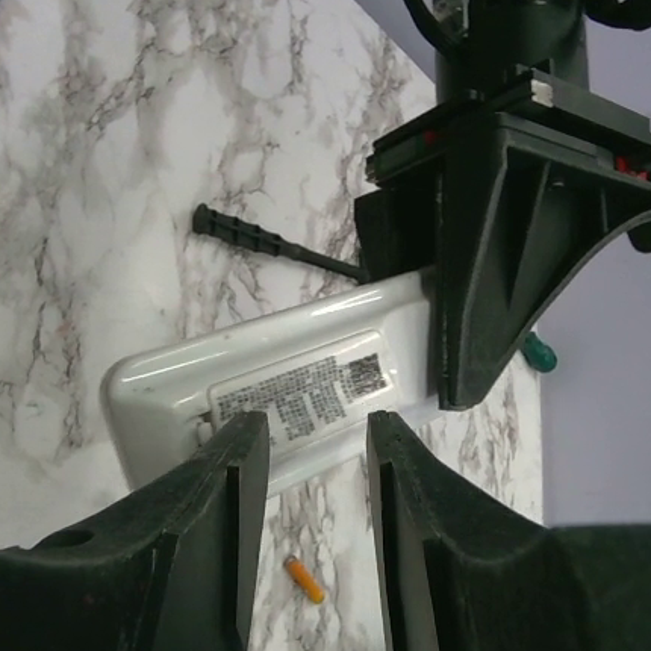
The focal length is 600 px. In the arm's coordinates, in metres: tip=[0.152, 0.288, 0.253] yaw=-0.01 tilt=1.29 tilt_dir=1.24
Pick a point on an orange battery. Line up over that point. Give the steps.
Orange battery: pixel (302, 577)
Spot straight below the gripper: (284, 430)
Gap right in the picture ≈ 0.217 m
Gap up in the picture ≈ -0.065 m
Picture right, in the arm's axes = (cos(yaw), sin(yaw)) = (cos(-0.01), sin(-0.01)) = (1.000, -0.010)
Picture up, in the arm's axes = (-sin(yaw), cos(yaw)) = (0.010, 1.000)
Move = gap right × picture right + gap up × picture up = 0.217 × (1.000, -0.010) + (-0.065) × (0.010, 1.000) = (0.216, -0.067) m
Goal = tip + move = (0.152, 0.288) + (0.216, -0.067) = (0.368, 0.221) m
Distance to move = √(0.216² + (-0.067)²) = 0.226 m
Lined up before the move (within 0.02 m)? 0.226 ≥ 0.02, so no
